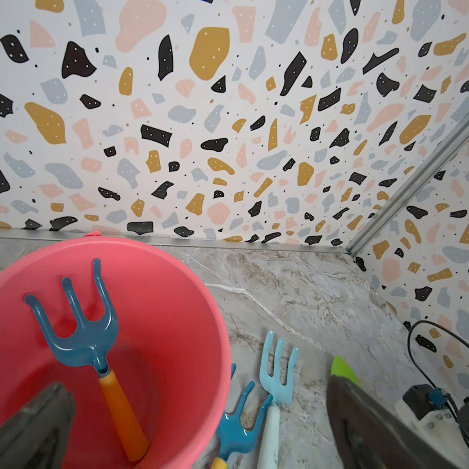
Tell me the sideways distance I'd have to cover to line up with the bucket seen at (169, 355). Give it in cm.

Looks like 3.9cm left.

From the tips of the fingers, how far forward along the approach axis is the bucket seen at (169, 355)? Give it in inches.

Roughly 6.9in.

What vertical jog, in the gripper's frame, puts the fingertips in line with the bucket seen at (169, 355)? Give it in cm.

Move 18.1cm down.

